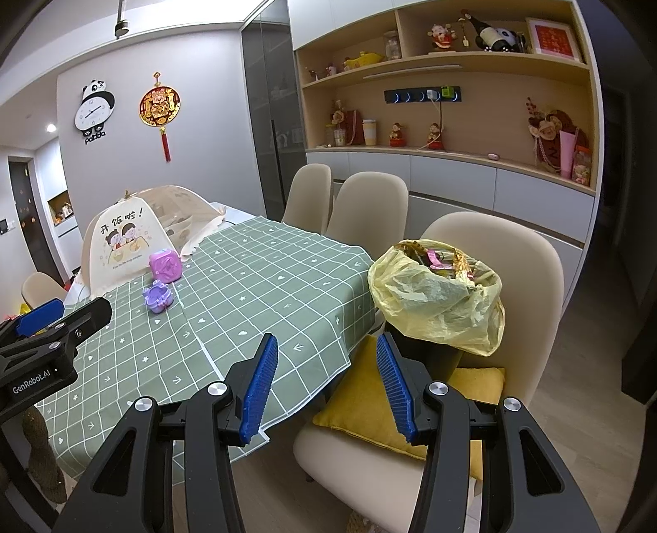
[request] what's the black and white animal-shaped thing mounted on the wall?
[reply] it's a panda-shaped wall clock.
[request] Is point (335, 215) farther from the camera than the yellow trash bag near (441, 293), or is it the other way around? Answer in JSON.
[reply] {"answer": "point (335, 215)"}
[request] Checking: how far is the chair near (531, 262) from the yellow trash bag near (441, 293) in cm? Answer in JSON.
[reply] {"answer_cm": 26.4}
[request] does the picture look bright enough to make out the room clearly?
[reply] yes, the room is well lit and easy to make out.
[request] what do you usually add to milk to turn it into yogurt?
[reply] a live yogurt culture
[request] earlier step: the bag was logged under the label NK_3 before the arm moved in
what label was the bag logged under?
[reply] NK_3
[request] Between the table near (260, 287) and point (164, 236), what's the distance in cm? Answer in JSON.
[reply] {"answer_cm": 42.9}
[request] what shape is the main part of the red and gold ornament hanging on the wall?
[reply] its main part is round.
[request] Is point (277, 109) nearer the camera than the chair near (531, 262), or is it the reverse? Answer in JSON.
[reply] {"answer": "chair near (531, 262)"}
